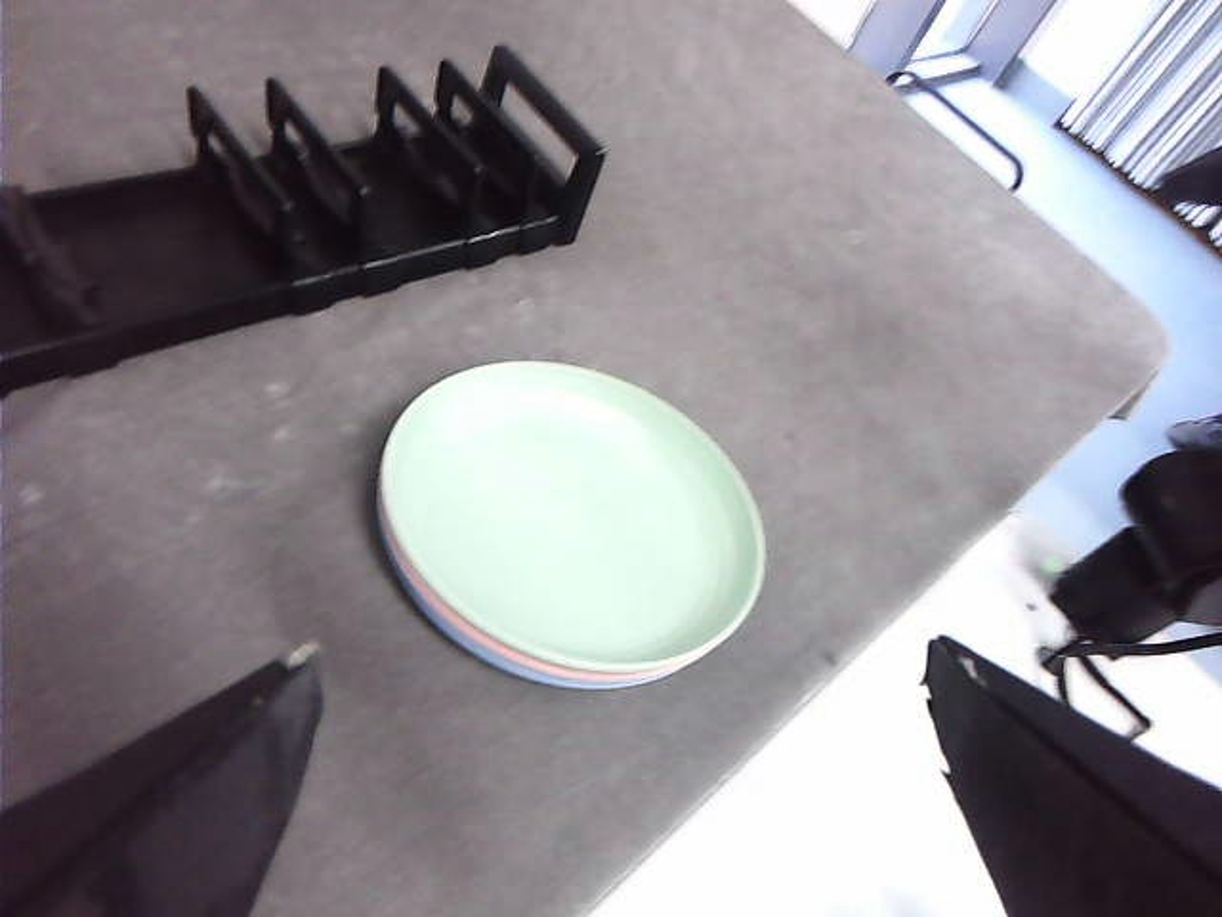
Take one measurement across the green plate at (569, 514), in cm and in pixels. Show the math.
Actual span: about 20.8 cm
Edges: (394, 426), (751, 605)
Span in the image = sqrt((751 - 394)^2 + (605 - 426)^2) = 399 px
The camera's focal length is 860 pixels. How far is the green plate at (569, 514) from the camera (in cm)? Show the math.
Distance = focal length * actual span / span in the image = 860 * 20.8 / 399 = 44.8 cm
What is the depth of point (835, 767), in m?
0.458
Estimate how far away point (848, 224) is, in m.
0.781
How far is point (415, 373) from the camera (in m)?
0.512
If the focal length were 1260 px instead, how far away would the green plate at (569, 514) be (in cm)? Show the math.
Distance = focal length * actual span / span in the image = 1260 * 20.8 / 399 = 65.7 cm
